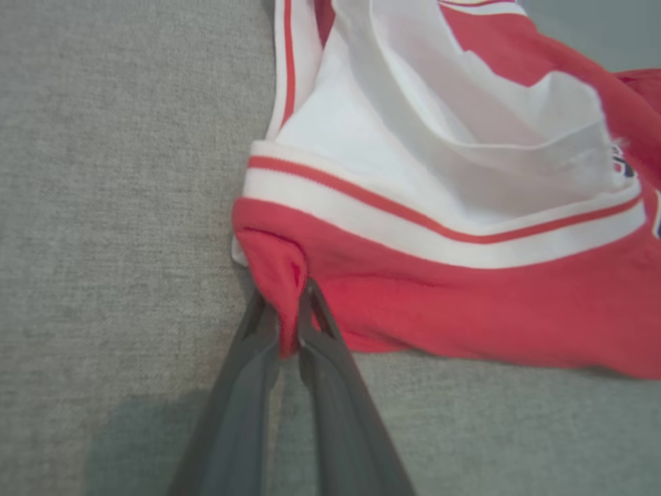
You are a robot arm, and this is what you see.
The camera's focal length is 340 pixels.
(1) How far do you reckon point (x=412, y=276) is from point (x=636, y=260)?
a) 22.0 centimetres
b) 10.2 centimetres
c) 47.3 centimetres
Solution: b
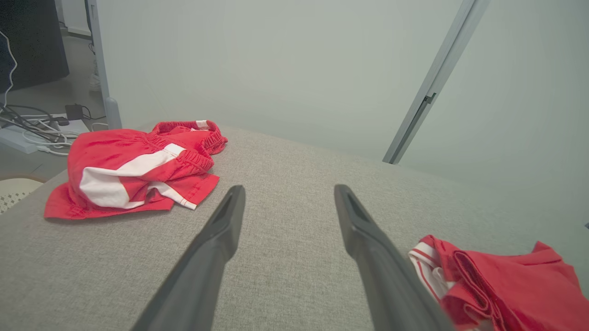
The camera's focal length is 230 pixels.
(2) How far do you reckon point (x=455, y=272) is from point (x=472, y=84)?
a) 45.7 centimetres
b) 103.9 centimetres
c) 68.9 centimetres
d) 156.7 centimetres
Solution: c
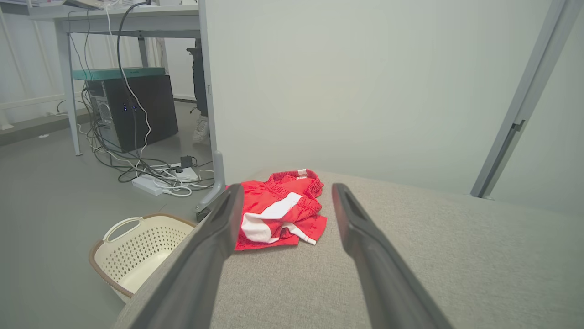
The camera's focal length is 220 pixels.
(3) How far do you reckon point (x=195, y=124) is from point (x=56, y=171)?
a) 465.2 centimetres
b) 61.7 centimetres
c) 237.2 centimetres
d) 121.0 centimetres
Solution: d
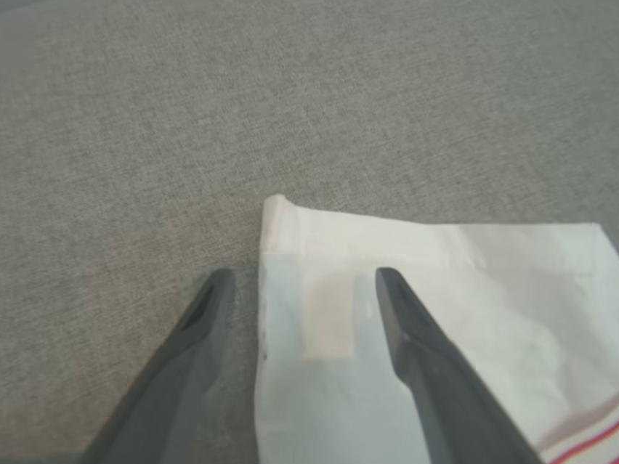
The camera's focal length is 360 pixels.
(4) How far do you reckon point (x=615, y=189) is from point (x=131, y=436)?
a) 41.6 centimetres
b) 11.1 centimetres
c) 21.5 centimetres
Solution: c
